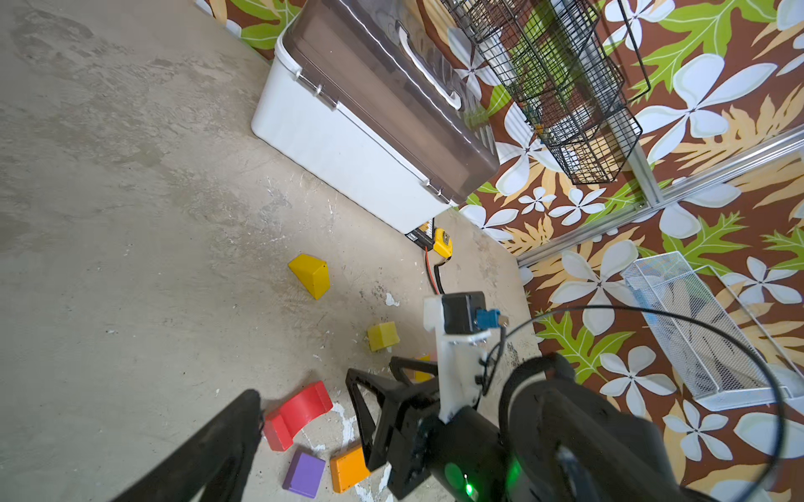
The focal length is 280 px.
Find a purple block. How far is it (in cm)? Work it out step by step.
Location: (302, 480)
Edges: (289, 468), (320, 480)
Size in the image = √((320 − 289)² + (480 − 468)²) = 33 px
True size ≈ 3.3 cm
Depth = focal length × true size / size in the image = 280 × 3.3 / 33 = 28.0 cm
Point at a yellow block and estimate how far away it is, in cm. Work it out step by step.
Location: (308, 267)
Edges: (299, 255), (327, 289)
Size in the image = √((327 − 299)² + (289 − 255)²) = 44 px
True size ≈ 5.7 cm
Depth = focal length × true size / size in the image = 280 × 5.7 / 44 = 36.3 cm
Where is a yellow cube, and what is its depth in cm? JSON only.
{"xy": [383, 337], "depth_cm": 39.0}
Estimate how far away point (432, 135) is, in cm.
38.8
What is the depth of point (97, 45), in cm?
31.3
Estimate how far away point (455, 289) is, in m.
0.617
